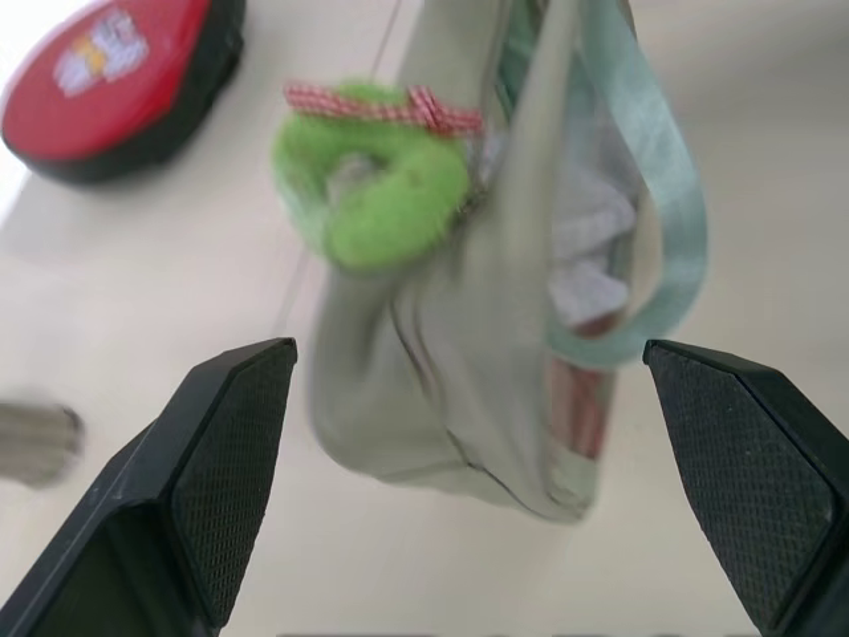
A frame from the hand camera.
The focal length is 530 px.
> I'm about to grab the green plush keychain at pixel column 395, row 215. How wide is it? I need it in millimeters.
58 mm
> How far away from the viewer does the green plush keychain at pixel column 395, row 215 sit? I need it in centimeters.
13.9 cm
